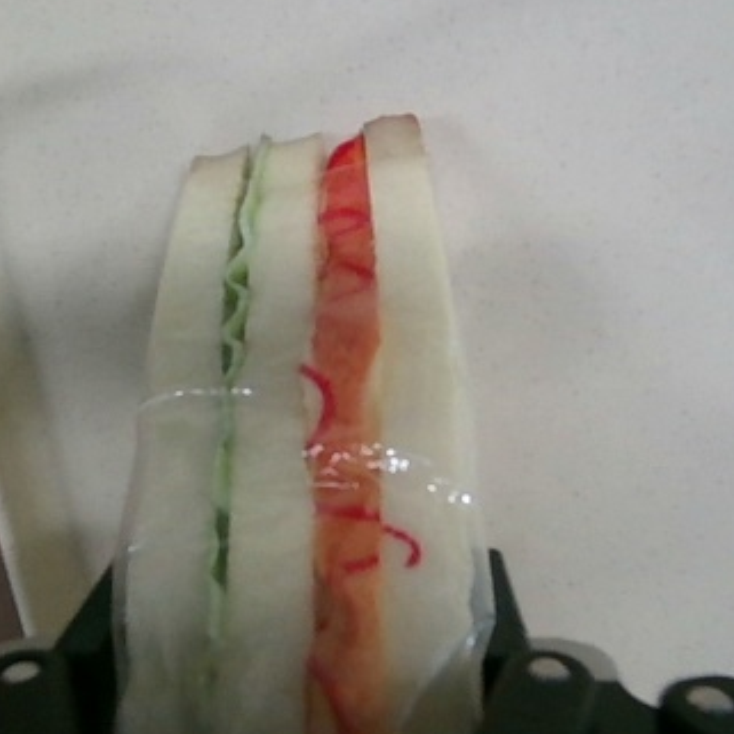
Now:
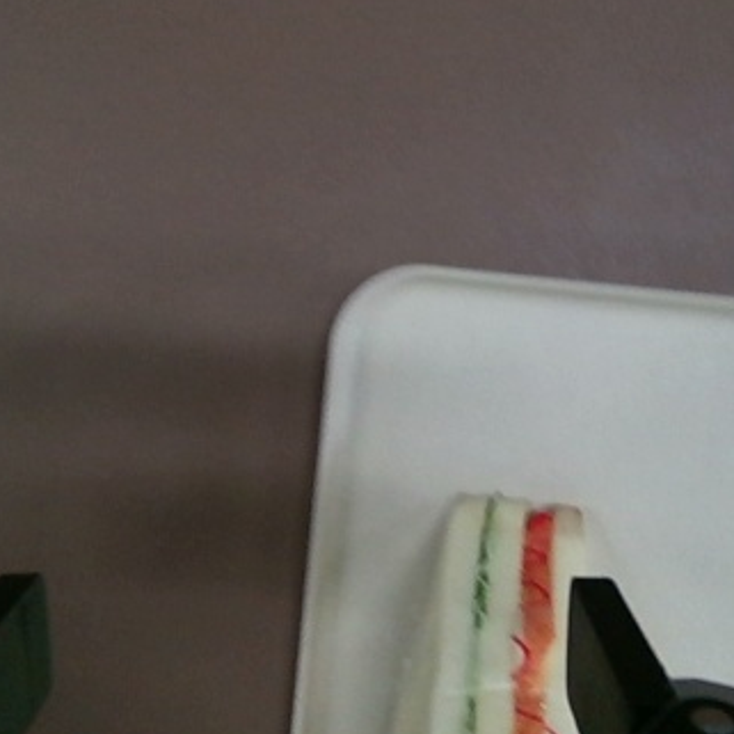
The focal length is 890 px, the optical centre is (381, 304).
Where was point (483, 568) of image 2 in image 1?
[238, 262]
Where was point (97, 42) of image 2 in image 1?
out of view
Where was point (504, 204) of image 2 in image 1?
out of view
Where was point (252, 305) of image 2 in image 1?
out of view
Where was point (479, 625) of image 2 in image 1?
[232, 367]
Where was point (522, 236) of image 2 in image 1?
out of view
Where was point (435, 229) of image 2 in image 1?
out of view
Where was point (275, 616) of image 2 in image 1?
out of view
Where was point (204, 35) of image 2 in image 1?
out of view
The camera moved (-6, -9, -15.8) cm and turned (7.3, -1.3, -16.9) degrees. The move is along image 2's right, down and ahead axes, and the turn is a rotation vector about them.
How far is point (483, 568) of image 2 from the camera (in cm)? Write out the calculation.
In image 1: (238, 262)
Lens distortion: small
Without the rotation = (238, 262) rotated by (-7.3, 1.3, 16.9) degrees = (260, 337)
Disparity in y = 337 - 568 = -231 px
Pixels from centre = 337 - 304 = 33 px
Depth = (focal length * move down - pixels from centre * move ahead) / disparity = (890 * (-9) - 33 * (-15.8)) / (-231) = (-8010 - (-521.4)) / (-231) = -7488.6 / (-231) = 32.4 cm
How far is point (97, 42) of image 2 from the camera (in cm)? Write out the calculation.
In image 1: out of view, so can't triangulate
Estimated depth ~ 34.7 cm
